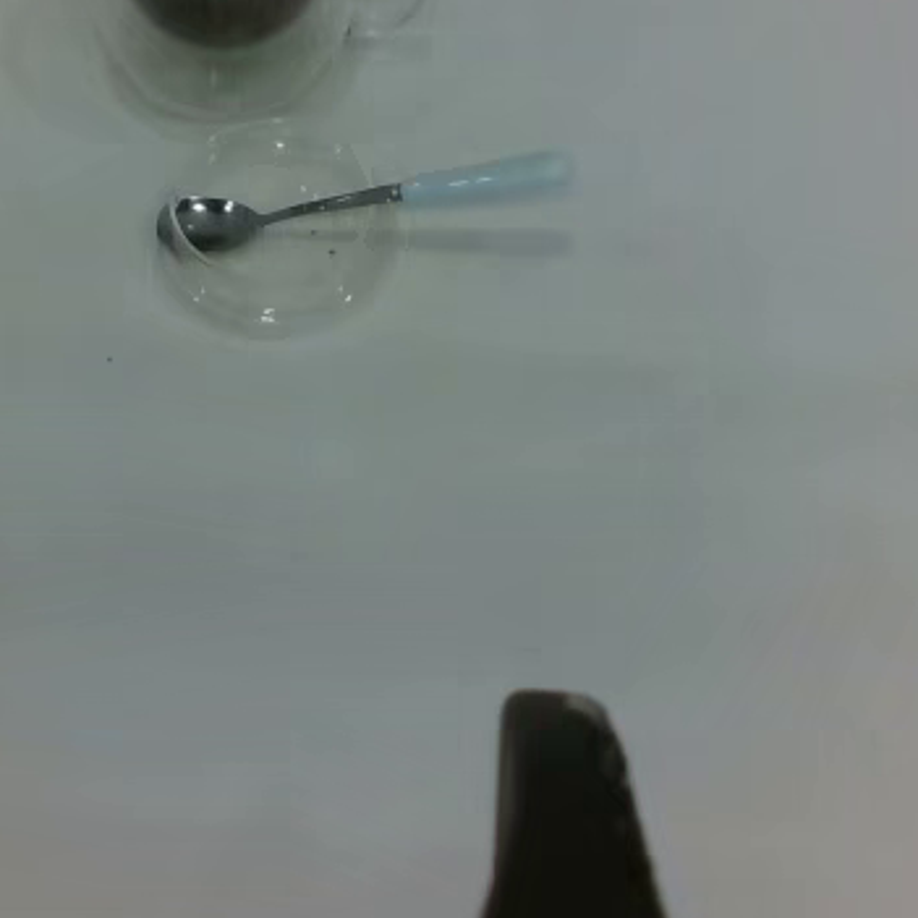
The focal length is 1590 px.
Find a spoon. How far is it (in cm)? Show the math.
Position in the image: (218, 223)
Edges: (157, 230), (567, 178)
Span in pixels = √((567 − 157)² + (230 − 178)²) = 413 px
Real span ≈ 15.0 cm
Depth = focal length × real span ÷ span in pixels = 1590 × 15.0 ÷ 413 = 57.7 cm
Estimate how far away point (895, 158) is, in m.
0.585
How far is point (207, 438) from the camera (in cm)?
53.2
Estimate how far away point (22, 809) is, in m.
0.468
